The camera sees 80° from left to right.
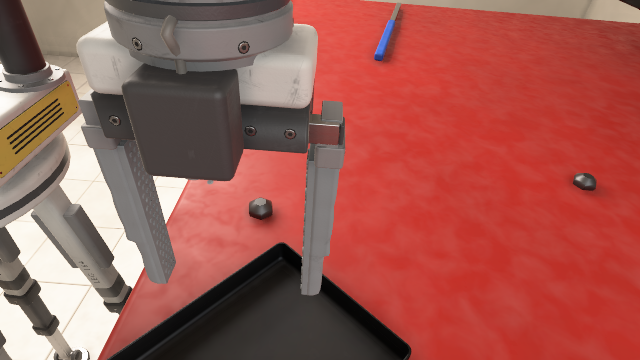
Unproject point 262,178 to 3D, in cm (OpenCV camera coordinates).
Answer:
(-10.4, -0.3, 68.9)

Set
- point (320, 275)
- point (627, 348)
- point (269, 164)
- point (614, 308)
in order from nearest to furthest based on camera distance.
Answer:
1. point (320, 275)
2. point (627, 348)
3. point (614, 308)
4. point (269, 164)

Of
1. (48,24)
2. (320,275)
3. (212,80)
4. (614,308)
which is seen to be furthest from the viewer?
(48,24)

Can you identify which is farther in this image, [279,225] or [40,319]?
[40,319]

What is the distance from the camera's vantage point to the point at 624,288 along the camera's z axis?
54.9 cm

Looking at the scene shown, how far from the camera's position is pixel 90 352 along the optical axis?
126.2 centimetres

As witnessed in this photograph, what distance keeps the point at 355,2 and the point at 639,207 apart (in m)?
1.381

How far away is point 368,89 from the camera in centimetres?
100.9

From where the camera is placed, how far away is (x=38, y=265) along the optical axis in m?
1.513

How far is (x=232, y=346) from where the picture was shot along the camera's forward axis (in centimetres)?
44.1

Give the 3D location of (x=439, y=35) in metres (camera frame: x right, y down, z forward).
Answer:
(0.444, -0.537, 1.410)

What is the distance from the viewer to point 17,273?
2.877 ft

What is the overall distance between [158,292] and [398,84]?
809 mm

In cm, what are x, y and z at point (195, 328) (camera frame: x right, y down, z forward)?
(-14.9, 17.8, 45.5)

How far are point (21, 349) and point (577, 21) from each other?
2.527 meters

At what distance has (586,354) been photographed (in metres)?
0.466

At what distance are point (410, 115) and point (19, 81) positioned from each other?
29.36 inches

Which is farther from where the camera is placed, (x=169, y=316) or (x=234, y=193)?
(x=234, y=193)

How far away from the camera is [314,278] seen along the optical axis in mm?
217

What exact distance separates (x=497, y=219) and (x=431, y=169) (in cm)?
15.7

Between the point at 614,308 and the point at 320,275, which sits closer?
the point at 320,275

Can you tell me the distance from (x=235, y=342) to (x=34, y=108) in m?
0.439

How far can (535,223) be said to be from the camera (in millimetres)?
644
